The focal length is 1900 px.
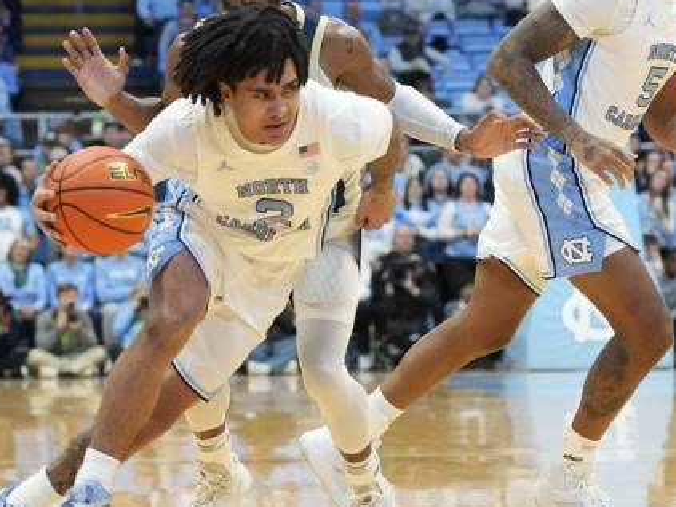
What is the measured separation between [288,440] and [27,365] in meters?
7.03

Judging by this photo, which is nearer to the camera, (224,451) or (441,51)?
(224,451)

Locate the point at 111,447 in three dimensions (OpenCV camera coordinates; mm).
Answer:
(-661, 564, 5561)

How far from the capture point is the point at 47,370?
55.1 feet

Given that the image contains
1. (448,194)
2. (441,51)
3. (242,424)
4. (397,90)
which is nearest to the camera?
(397,90)

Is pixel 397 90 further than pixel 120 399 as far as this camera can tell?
Yes

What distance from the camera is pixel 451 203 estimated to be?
1820 cm

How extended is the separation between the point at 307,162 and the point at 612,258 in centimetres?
152

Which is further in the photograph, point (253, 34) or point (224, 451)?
point (224, 451)

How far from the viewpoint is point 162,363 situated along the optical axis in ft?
18.5

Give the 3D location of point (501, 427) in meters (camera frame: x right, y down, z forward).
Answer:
(0.95, 1.01, 11.05)

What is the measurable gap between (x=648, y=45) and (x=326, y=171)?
1688mm

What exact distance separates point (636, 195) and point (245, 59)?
1229 centimetres

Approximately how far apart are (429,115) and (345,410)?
1092 millimetres

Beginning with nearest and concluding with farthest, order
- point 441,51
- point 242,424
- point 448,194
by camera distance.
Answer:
point 242,424 → point 448,194 → point 441,51

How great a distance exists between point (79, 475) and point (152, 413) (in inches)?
22.6

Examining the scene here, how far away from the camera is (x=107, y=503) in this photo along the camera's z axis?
545 centimetres

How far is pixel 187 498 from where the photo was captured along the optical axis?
7.72m

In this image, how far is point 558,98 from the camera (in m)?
7.15

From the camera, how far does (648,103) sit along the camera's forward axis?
7202mm

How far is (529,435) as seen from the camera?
10.5 meters

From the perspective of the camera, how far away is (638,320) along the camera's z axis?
687 centimetres

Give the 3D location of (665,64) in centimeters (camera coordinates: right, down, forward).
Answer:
(123, -71, 712)
